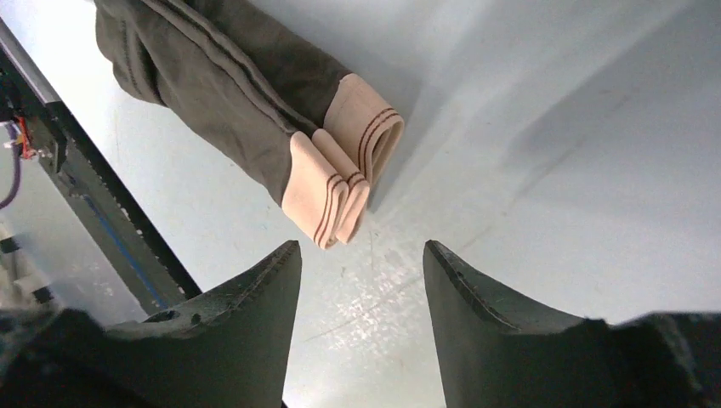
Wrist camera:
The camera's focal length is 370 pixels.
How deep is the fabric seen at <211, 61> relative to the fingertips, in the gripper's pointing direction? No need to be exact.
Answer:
0.09 m.
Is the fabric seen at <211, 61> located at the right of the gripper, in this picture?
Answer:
No.
